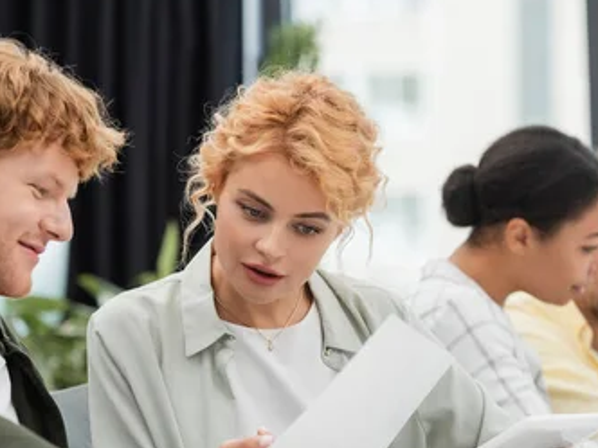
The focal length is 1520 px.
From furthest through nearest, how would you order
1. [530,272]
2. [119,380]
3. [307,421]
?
[530,272] → [119,380] → [307,421]

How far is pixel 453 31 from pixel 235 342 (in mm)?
3745

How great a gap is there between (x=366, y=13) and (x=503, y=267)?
3.02 meters

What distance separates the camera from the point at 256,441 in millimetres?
1800

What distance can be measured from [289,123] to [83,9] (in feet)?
12.5

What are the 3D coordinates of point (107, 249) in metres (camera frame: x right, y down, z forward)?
(-0.74, 0.10, 5.83)

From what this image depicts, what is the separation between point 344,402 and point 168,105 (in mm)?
4345

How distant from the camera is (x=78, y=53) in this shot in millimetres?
5821

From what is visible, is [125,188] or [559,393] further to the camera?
[125,188]

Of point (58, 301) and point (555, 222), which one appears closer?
point (555, 222)

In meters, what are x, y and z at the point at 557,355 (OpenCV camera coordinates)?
(0.55, 0.28, 3.21)

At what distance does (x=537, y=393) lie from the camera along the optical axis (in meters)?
2.76

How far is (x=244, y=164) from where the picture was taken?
2.21m

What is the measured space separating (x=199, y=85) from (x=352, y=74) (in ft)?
1.98

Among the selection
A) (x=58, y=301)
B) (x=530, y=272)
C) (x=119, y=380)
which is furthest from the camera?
(x=58, y=301)

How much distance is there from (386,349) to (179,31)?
4.39 m

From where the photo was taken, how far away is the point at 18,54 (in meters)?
2.06

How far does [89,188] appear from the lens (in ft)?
19.4

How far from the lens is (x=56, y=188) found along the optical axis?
6.58 feet

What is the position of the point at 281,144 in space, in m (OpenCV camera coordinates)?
(-0.02, -0.11, 2.19)

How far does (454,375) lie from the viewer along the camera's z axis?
7.36 ft

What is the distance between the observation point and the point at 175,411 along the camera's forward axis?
2150mm
